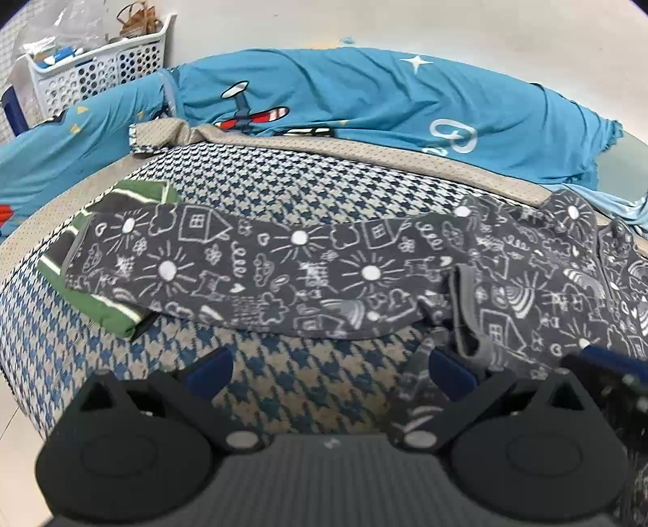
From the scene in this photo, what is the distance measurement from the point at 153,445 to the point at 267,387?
0.149m

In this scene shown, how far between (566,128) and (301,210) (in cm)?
41.6

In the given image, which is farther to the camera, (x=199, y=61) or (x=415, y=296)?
(x=199, y=61)

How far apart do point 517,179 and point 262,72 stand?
1.542 feet

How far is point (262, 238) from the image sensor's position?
0.285 m

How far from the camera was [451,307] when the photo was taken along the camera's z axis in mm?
214

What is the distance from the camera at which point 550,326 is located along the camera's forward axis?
0.672 feet

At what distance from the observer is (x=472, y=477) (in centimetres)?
4.4

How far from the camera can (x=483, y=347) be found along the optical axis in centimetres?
18.2

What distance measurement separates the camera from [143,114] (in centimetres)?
46.0

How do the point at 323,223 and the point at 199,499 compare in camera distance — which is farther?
the point at 323,223

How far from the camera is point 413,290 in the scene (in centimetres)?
23.3

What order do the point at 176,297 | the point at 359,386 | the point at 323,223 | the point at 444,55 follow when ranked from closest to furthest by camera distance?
the point at 359,386 → the point at 176,297 → the point at 323,223 → the point at 444,55

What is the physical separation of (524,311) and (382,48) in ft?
1.633

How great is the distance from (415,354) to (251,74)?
0.545 metres

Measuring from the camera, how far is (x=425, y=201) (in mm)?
352

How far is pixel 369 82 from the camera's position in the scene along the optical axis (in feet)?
1.309

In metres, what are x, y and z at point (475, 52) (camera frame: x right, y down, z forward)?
(0.246, -0.384, 0.362)

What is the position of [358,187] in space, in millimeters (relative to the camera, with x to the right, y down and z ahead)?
(35, -116, 373)

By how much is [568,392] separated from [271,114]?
0.567 metres

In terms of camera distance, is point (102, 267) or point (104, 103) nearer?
point (102, 267)

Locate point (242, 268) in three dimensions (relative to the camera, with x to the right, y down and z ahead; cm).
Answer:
(-8.0, -0.8, 26.4)

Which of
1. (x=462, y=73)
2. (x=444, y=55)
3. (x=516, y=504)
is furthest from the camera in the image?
(x=444, y=55)
